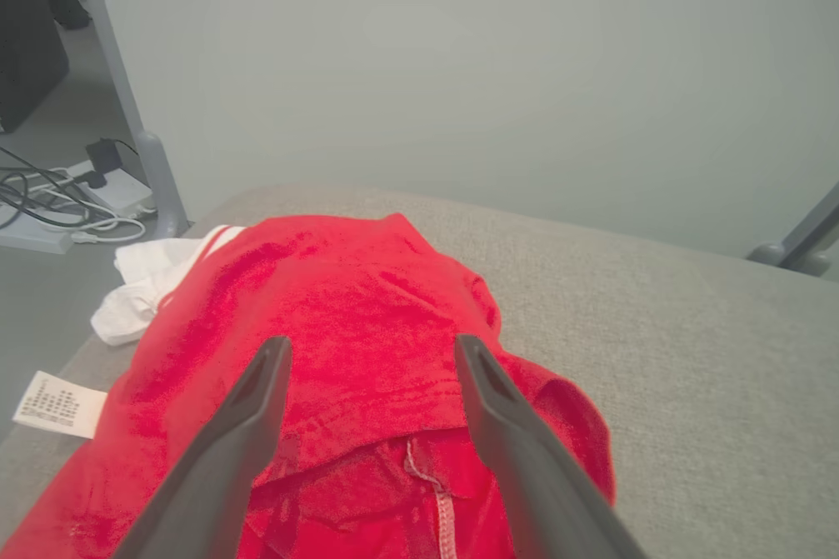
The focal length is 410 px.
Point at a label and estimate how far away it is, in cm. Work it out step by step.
Location: (58, 403)
Opposite edges: (51, 431), (68, 381)
Size in the image = √((68 − 51)² + (431 − 381)²) = 53 px
Actual size ≈ 2.2 cm
Depth = focal length × actual size ÷ size in the image = 410 × 2.2 ÷ 53 = 17.0 cm
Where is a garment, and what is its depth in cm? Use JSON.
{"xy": [346, 283], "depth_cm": 17.0}
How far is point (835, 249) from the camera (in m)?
0.550
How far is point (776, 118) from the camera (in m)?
0.456
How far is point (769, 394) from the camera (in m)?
0.214
